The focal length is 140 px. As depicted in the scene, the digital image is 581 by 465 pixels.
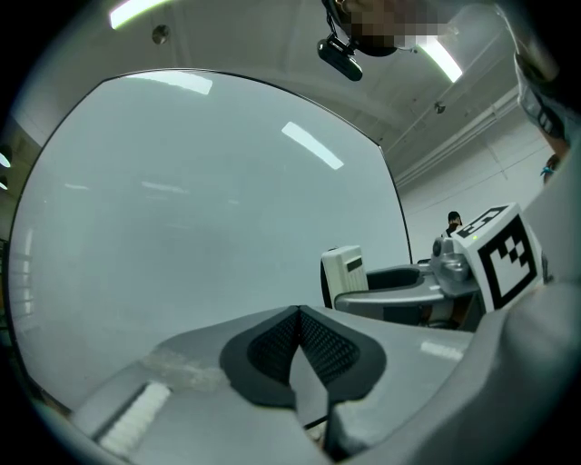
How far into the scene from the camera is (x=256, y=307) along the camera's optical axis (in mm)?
180

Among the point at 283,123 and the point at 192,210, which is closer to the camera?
the point at 192,210

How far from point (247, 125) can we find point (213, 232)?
0.230 metres

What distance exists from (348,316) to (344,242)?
212mm

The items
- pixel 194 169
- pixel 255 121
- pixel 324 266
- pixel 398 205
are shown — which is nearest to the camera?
pixel 324 266

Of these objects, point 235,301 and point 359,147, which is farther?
point 359,147

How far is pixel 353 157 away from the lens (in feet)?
1.214

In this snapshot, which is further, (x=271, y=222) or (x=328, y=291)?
(x=271, y=222)

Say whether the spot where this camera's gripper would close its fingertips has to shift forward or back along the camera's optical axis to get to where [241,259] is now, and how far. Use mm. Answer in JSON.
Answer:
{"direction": "forward", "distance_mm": 75}

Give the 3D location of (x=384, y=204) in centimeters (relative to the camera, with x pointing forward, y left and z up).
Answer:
(39.1, -29.8, 9.3)

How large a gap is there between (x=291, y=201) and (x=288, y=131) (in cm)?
18.5

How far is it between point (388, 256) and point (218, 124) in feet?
1.721

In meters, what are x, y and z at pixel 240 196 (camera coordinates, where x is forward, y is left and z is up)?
(0.201, 0.081, 0.057)

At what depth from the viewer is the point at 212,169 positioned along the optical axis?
18.9 centimetres

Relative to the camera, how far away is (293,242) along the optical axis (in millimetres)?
225

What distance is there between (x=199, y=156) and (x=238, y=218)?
0.417ft

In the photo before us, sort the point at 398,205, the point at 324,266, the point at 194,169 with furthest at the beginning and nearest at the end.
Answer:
the point at 398,205 > the point at 194,169 > the point at 324,266

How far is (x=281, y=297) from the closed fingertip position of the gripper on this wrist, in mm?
102

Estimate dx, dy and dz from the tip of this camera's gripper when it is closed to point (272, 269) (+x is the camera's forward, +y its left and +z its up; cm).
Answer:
(9.1, 3.7, 0.0)

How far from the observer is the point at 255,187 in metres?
0.214

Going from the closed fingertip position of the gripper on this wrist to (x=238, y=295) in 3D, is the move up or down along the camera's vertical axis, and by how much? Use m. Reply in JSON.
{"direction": "down", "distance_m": 0.033}

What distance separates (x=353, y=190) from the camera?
12.90 inches

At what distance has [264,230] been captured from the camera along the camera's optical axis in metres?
0.208

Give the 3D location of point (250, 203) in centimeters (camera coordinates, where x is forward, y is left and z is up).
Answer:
(20.5, 6.6, 4.6)

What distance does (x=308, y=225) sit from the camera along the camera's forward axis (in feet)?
0.798

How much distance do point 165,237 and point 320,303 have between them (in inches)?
10.21

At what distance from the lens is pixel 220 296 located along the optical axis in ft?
0.533
